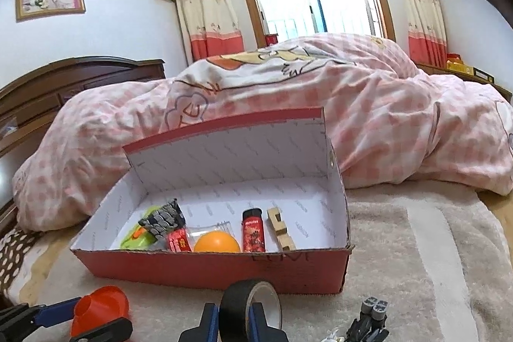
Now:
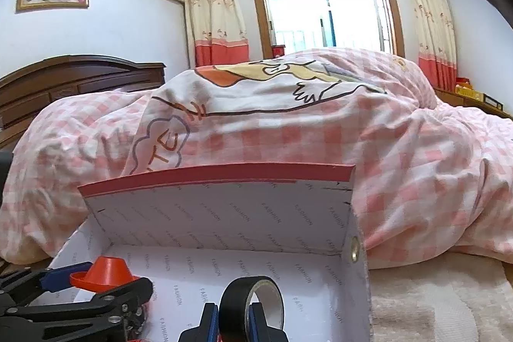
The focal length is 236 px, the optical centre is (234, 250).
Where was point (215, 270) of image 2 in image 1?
[236, 193]
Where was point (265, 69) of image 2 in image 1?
[260, 56]
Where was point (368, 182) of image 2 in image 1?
[340, 123]
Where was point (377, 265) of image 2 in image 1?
[357, 184]
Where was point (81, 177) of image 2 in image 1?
[121, 142]
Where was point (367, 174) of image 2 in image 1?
[339, 118]
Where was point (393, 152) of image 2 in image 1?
[356, 101]
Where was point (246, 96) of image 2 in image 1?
[248, 75]
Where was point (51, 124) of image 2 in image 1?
[87, 107]
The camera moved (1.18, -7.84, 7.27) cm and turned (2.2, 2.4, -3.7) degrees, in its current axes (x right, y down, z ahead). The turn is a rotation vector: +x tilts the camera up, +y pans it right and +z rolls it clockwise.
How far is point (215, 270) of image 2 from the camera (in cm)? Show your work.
Match in image 1: (236, 193)
Lens distortion: small
Without the rotation = (236, 193) rotated by (-2.2, -2.4, 3.7) degrees = (229, 202)
Disparity in y = 202 - 270 = -68 px
Pixels from centre = 202 - 250 = -48 px
Depth = (focal length · move down - pixels from centre · move ahead) / disparity = (236 · (-7.84) - (-48) · 7.27) / (-68) = (-1850.24 - (-348.96)) / (-68) = -1501.28 / (-68) = 22.1 cm
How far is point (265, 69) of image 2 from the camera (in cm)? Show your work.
Match in image 1: (260, 56)
Lens distortion: too large to triangulate
Depth by eye ≈ 21.7 cm
